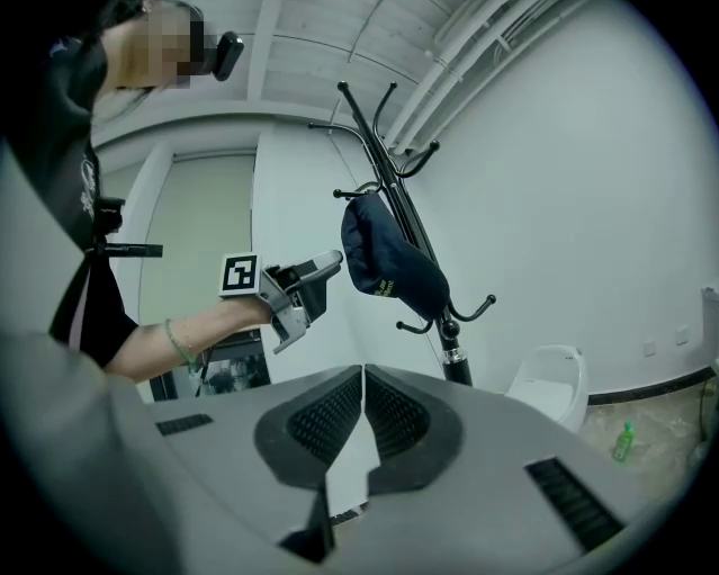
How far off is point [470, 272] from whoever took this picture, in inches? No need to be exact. Relative to the camera, point [470, 272] sits at a depth of 53 in.
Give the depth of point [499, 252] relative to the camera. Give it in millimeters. The distance between the lens and point [499, 252] is 1088 mm.
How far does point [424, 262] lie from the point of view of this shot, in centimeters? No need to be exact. The camera is separated from point [424, 262] by 27 cm.
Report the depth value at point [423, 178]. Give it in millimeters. In camera coordinates, point [423, 178] has a depth of 1571 mm.
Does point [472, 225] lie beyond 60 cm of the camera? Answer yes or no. Yes
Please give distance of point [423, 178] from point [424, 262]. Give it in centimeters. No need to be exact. The distance of point [423, 178] from point [424, 262] is about 182 cm.
